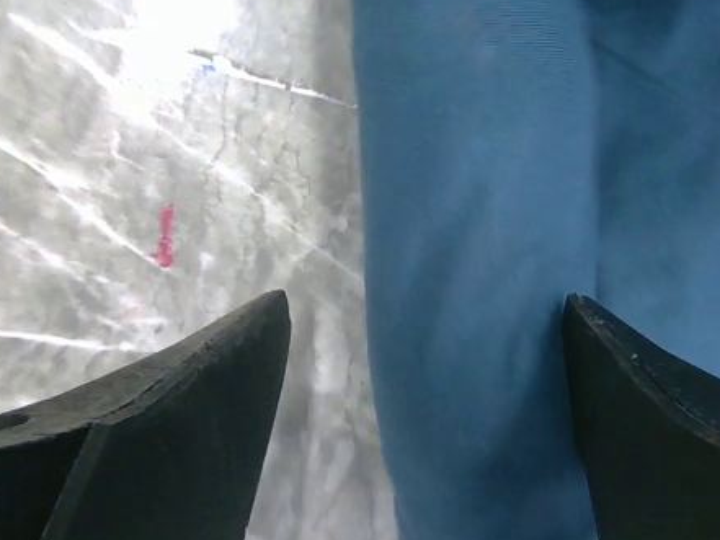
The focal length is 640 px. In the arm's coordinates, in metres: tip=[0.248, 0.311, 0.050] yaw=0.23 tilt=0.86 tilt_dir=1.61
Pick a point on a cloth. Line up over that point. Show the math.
Cloth: pixel (655, 79)
Where the gripper would land: (423, 311)
Gap right in the picture ≈ 0.073 m
Gap up in the picture ≈ 0.061 m
Picture right, in the arm's axes = (cos(yaw), sin(yaw)) = (cos(0.23), sin(0.23)) = (0.974, 0.228)
Picture up, in the arm's axes = (-sin(yaw), cos(yaw)) = (-0.228, 0.974)
Move = gap right · picture right + gap up · picture up = 0.073 · (0.974, 0.228) + 0.061 · (-0.228, 0.974) = (0.057, 0.076) m
Target = tip + move = (0.248, 0.311) + (0.057, 0.076) = (0.305, 0.387) m
Distance to move = √(0.057² + 0.076²) = 0.095 m
Lined up before moving (within 0.02 m)? 0.095 ≥ 0.02, so no
